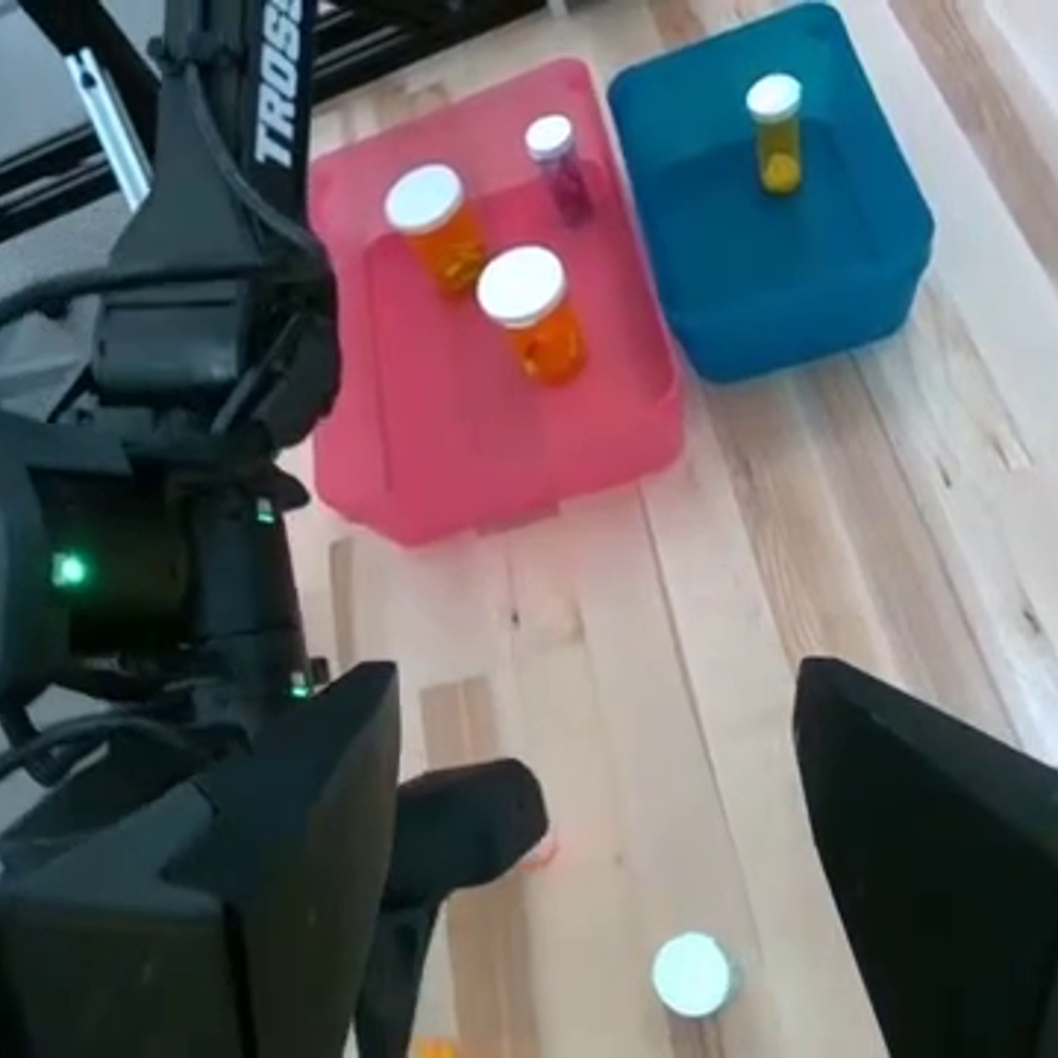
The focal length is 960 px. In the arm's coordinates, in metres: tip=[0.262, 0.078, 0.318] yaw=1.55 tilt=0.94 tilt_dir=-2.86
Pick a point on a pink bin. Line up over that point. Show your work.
Pink bin: at (489, 468)
Spot straight below the gripper: (831, 969)
Offset right in the image: about -0.121 m
Offset up in the image: about 0.223 m
Image right, in the arm's axes = (cos(yaw), sin(yaw)) = (cos(1.55), sin(1.55)) = (0.021, 1.000)
Image up, in the arm's axes = (-sin(yaw), cos(yaw)) = (-1.000, 0.021)
Move = offset right * image right + offset up * image up = -0.121 * (0.021, 1.000) + 0.223 * (-1.000, 0.021) = (-0.226, -0.116) m
New position = tip + move = (0.262, 0.078) + (-0.226, -0.116) = (0.036, -0.038) m
Distance to move = sqrt((-0.226)^2 + (-0.116)^2) = 0.254 m
Lined up before the move (within 0.02 m)? 0.254 >= 0.02, so no
